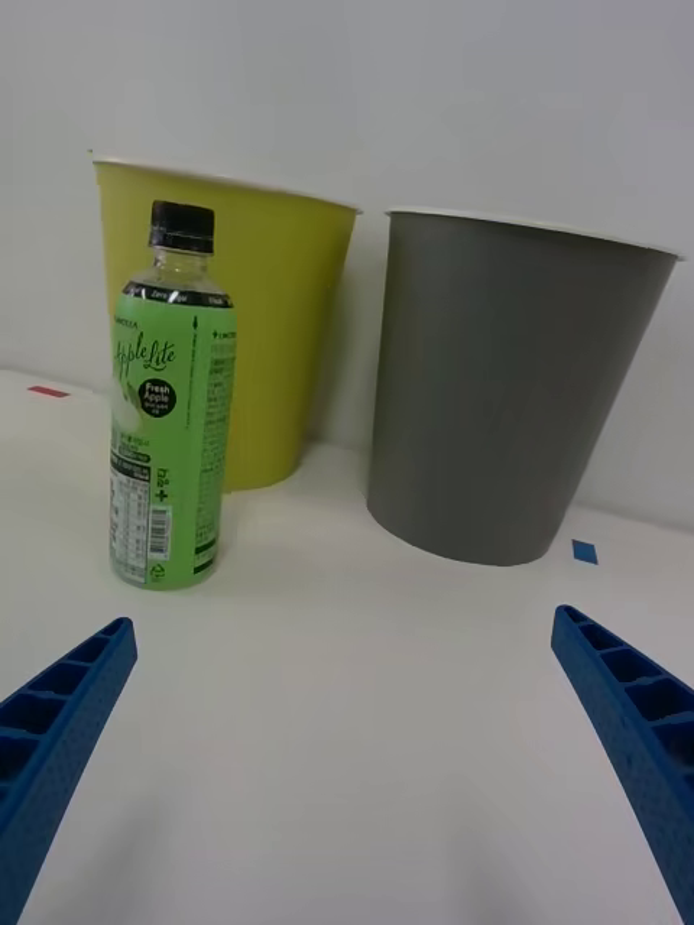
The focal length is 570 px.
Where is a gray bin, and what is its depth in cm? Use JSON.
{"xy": [495, 377], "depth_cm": 36.0}
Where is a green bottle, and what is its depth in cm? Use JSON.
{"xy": [174, 344], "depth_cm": 26.9}
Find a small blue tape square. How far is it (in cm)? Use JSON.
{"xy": [579, 551], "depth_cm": 46.1}
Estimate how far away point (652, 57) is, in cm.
42.6
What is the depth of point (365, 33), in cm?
46.4
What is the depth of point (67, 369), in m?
0.651
